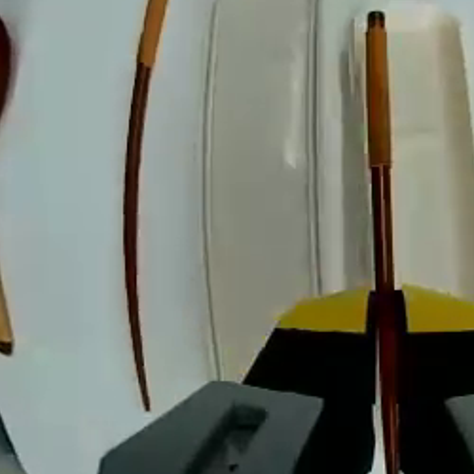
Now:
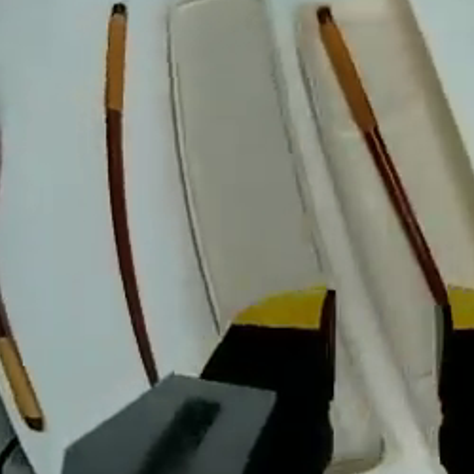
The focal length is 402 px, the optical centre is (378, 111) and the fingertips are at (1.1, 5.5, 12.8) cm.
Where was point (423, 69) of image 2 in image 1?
[453, 103]
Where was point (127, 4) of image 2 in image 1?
out of view
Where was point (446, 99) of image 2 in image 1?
[466, 138]
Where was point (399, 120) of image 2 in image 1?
[418, 148]
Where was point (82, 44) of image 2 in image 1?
out of view
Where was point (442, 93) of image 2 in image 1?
[469, 130]
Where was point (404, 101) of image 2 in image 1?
[428, 130]
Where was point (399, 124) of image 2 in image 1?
[417, 151]
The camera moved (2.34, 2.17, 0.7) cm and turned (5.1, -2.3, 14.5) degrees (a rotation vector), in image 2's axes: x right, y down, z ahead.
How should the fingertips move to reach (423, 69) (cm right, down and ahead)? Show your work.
Match in image 1: (453, 103)
Lens distortion: small
Without the rotation = (453, 103) rotated by (-5.1, 2.3, -14.5) degrees = (470, 118)
Parallax in y = 118 − 69 = 49 px
Pixels from centre = 118 − 111 = 7 px
Depth = (focal length × move down − pixels from centre × move ahead) ÷ parallax = (402 × 2.17 − 7 × 0.7) ÷ 49 = (872.34 − 4.9) ÷ 49 = 867.44 ÷ 49 = 17.7 cm
Right of the camera = (x − centre x) × depth ÷ focal length = (423 − 378) × 17.7 ÷ 402 = 2.0 cm
Down from the camera = (y − centre y) × depth ÷ focal length = (69 − 111) × 17.7 ÷ 402 = -1.8 cm
From the fingertips = (right, down, depth) − fingertips = (2.0, -1.8, 17.7) − (1.1, 5.5, 12.8) = (0.9, -7.3, 4.9) cm
Between the fingers? no
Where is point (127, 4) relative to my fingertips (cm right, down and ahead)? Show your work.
Match in image 1: out of view, so can't triangulate
Depth ≈ 18.6 cm
Right of the camera ≈ -13.9 cm
Down from the camera ≈ -5.9 cm
From the fingertips = (right, down, depth) − fingertips = (-13.9, -5.9, 18.6) − (1.1, 5.5, 12.8) = (-15.0, -11.4, 5.8) cm
Between the fingers? no
